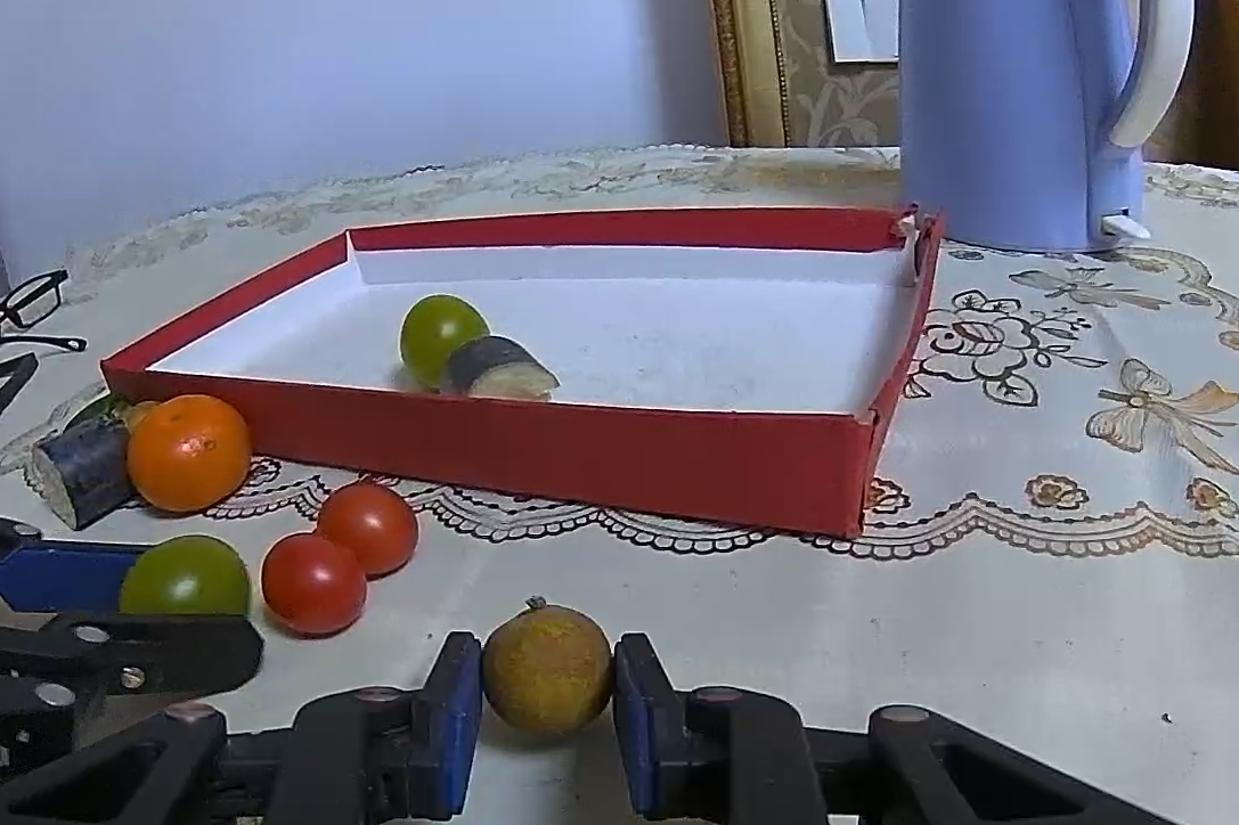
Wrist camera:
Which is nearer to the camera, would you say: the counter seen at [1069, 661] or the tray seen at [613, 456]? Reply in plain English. In the depth comparison of the counter seen at [1069, 661] and the tray seen at [613, 456], the closer one is the counter.
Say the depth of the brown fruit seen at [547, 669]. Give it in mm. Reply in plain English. The camera sees the brown fruit seen at [547, 669] at a depth of 131 mm.
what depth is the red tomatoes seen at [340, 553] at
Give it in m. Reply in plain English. Looking through the camera, the red tomatoes seen at [340, 553] is about 0.213 m away.
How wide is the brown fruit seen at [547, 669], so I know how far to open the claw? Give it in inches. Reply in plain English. The physical width of the brown fruit seen at [547, 669] comes out to 0.9 in.
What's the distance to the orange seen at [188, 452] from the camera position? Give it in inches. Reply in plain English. The orange seen at [188, 452] is at a depth of 10.7 in.
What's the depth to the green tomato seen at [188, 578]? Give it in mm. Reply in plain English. The range from the camera to the green tomato seen at [188, 578] is 195 mm.
